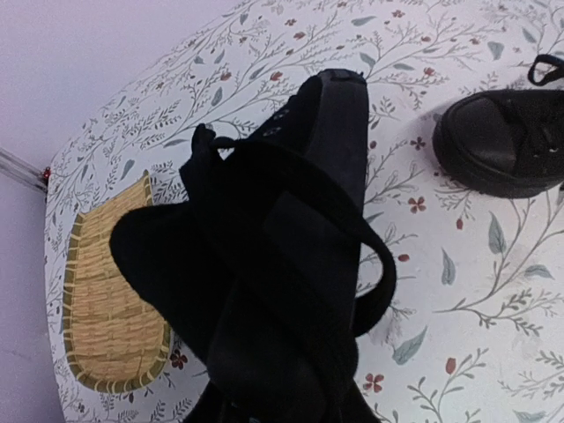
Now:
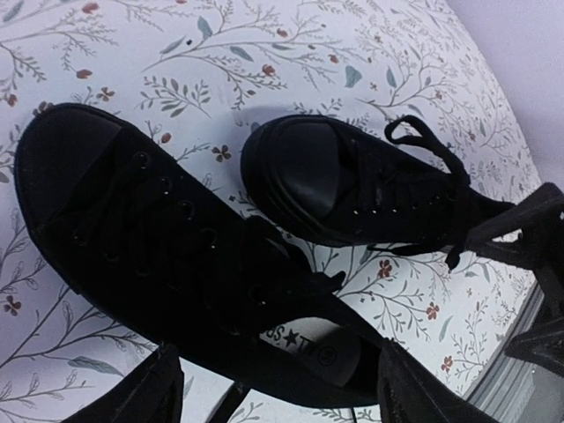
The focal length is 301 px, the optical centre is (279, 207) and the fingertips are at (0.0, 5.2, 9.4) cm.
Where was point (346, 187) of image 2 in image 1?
[519, 138]
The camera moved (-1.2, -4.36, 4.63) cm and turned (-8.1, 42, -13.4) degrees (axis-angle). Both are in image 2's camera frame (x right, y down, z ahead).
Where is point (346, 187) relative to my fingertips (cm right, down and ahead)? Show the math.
In image 1: (519, 138)
Lens distortion: too large to triangulate
Estimated depth ≈ 17.4 cm
Right of the camera = (x - centre x) · depth / focal length = (346 - 279) · 17.4 / 301 = 3.9 cm
Down from the camera = (y - centre y) · depth / focal length = (187 - 207) · 17.4 / 301 = -1.2 cm
Offset = (right, down, depth) - fingertips = (3.9, -1.2, 17.4) - (0.0, 5.2, 9.4) = (3.9, -6.4, 8.0) cm
Would closing now pinch that exact spot? no
